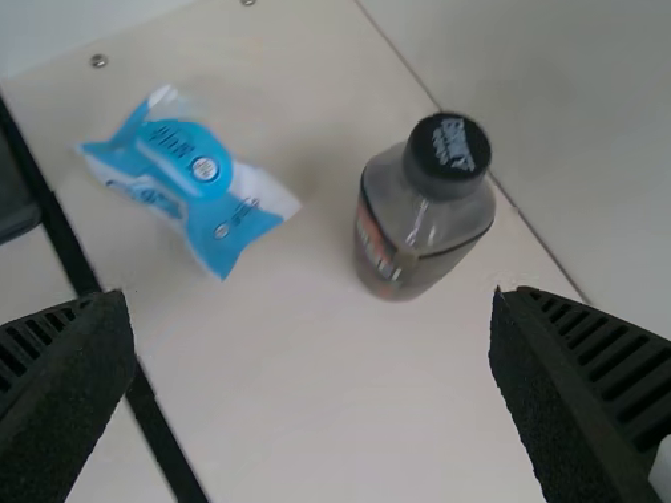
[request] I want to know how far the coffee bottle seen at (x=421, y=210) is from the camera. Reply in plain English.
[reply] The z-distance from the camera to the coffee bottle seen at (x=421, y=210) is 25.9 cm.
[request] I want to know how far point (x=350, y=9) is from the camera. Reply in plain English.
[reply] The z-distance from the camera to point (x=350, y=9) is 47.5 cm.
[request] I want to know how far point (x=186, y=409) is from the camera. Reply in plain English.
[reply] The z-distance from the camera to point (x=186, y=409) is 34.7 cm.
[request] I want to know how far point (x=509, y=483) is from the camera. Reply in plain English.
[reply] The z-distance from the camera to point (x=509, y=483) is 34.1 cm.
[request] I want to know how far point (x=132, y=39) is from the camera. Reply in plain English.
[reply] The z-distance from the camera to point (x=132, y=39) is 45.1 cm.
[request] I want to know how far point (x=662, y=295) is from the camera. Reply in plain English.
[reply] The z-distance from the camera to point (x=662, y=295) is 33.1 cm.
